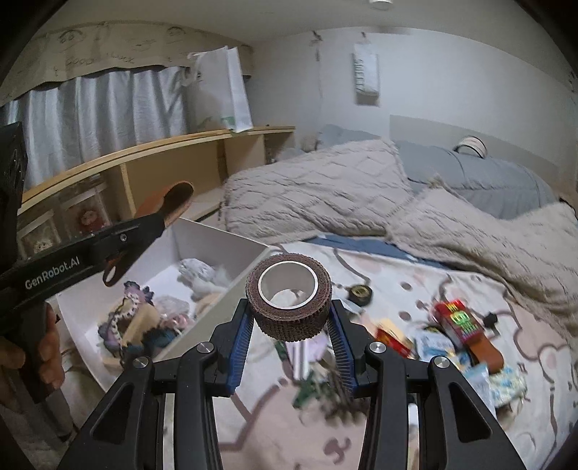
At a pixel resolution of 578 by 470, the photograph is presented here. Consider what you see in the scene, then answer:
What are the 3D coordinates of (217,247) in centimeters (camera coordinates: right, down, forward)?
(-13.8, -0.3, 40.3)

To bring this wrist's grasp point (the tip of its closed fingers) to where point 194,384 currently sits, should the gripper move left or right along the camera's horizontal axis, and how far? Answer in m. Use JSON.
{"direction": "left", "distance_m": 0.031}

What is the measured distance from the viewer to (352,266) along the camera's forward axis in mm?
489

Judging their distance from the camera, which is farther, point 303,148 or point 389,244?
point 303,148

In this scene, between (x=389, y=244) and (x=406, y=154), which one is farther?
(x=406, y=154)

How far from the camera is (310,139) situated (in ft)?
3.09

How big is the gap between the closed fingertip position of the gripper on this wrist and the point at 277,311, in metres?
0.03

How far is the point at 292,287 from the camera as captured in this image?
124 mm

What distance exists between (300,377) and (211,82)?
3.172 ft

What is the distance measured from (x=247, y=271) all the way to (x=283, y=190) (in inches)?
15.57

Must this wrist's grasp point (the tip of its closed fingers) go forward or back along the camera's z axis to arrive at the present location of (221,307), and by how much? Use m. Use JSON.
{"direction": "forward", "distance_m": 0.129}

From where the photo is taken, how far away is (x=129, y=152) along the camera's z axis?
0.44 metres

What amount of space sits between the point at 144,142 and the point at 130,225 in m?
0.91

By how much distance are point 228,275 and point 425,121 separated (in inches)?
46.01

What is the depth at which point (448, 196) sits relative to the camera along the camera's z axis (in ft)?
2.04

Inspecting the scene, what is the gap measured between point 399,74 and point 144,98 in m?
1.22

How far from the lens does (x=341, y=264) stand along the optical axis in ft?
1.64

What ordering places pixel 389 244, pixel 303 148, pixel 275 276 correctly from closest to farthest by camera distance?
pixel 275 276 → pixel 389 244 → pixel 303 148

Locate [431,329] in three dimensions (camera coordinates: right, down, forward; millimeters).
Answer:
(231, 133, 298)

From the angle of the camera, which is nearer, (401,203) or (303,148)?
(401,203)

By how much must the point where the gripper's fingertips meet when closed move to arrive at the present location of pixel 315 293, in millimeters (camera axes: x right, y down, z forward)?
(11, -15, -24)

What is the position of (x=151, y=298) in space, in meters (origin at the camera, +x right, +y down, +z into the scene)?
(-0.234, 0.082, 0.315)

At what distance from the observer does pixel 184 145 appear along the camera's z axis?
23.79 inches

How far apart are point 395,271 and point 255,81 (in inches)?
55.68

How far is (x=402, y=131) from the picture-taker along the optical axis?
0.95 meters

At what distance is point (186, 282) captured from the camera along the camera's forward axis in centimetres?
42.7

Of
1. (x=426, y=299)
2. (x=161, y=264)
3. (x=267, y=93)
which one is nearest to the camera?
(x=426, y=299)
